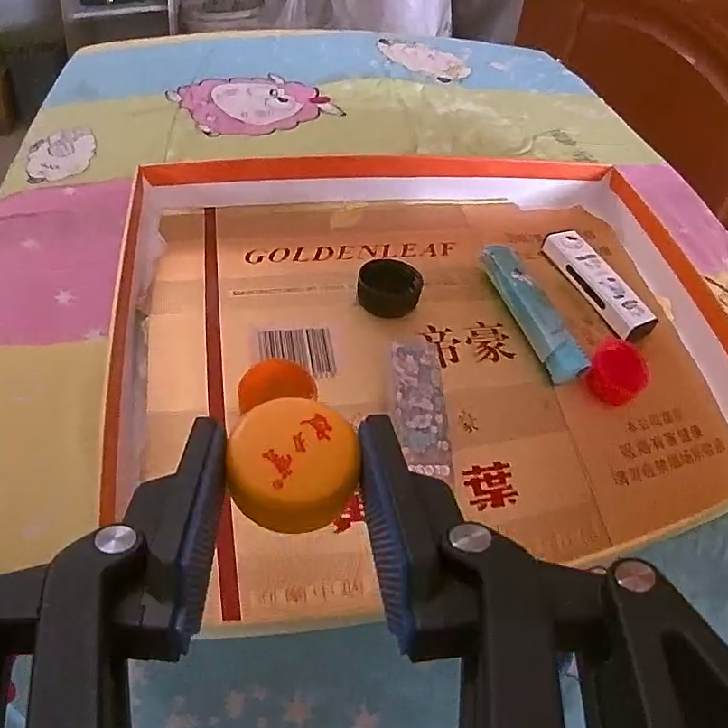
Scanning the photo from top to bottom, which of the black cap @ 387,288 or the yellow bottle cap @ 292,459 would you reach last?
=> The yellow bottle cap.
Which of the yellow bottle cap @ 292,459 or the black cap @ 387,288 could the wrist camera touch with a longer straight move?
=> The black cap.
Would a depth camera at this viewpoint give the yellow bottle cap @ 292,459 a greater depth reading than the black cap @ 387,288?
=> No.
